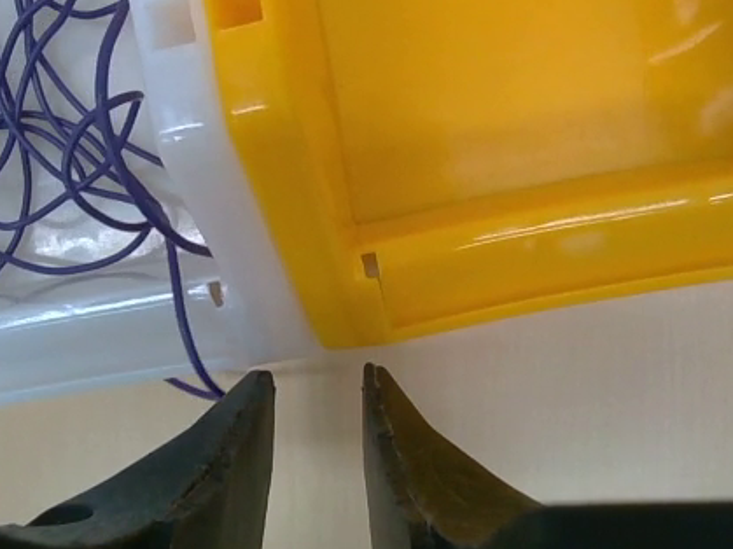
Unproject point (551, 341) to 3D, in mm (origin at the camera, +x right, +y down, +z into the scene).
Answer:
(47, 17, 176)

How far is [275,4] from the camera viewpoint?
95mm

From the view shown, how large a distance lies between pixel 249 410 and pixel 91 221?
0.273 ft

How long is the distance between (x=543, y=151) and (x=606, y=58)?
0.086ft

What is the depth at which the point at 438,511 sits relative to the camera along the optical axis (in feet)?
0.243

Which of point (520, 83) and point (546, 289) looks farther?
point (520, 83)

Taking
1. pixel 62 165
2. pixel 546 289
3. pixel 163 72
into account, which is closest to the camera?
pixel 163 72

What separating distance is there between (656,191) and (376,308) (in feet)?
0.183

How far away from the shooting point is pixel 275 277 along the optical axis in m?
0.123

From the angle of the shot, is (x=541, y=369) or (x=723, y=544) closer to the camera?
(x=723, y=544)

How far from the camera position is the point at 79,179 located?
0.557 feet

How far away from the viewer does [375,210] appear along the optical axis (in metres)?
0.172

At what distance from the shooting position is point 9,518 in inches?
7.17

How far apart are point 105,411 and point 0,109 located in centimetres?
8.1

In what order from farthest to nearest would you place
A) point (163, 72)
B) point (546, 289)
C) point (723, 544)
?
point (546, 289)
point (163, 72)
point (723, 544)

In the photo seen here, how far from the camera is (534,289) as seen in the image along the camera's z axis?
0.140 meters

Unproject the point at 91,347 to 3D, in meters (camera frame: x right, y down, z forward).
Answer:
(-0.056, 0.015, 0.138)

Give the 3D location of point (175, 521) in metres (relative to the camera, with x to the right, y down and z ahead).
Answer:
(-0.019, 0.025, 0.067)

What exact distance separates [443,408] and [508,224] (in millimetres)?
67

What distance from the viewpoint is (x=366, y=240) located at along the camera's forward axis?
5.03 inches

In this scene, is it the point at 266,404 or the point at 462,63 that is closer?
the point at 266,404

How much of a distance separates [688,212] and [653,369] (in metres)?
0.060

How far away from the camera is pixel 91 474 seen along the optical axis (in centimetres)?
18.1
